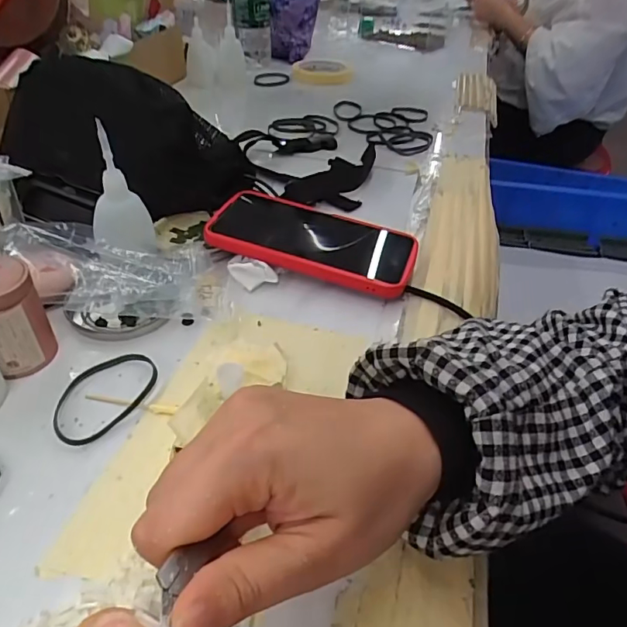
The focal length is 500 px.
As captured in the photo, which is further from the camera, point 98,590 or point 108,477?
point 108,477

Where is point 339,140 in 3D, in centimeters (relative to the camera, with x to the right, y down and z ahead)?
(3.3, -21.7, 63.0)

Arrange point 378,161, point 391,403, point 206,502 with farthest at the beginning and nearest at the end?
point 378,161 > point 391,403 > point 206,502

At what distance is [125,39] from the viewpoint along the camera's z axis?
64.1 cm

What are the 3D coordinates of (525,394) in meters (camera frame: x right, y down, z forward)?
(0.102, 0.039, 0.244)

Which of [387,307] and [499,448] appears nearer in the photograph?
[499,448]

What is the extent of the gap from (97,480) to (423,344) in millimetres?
186

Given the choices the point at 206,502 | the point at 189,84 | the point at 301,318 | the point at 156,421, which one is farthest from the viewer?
the point at 189,84

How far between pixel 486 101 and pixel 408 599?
2.428 ft

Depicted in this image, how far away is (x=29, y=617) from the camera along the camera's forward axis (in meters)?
0.216

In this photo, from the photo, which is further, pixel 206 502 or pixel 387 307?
pixel 387 307

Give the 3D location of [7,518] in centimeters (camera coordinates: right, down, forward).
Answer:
(-15.1, 10.1, 24.9)

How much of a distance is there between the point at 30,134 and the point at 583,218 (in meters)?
0.770

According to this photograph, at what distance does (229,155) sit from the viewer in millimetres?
490

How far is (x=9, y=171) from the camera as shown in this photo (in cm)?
37.0

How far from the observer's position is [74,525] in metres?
0.250

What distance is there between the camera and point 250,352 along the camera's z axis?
0.979ft

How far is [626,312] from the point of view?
320 mm

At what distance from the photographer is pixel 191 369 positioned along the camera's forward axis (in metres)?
0.331

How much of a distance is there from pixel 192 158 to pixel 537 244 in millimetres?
541

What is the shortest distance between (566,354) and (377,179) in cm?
32.9

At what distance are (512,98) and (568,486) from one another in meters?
1.203

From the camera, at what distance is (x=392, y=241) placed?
42.4 centimetres
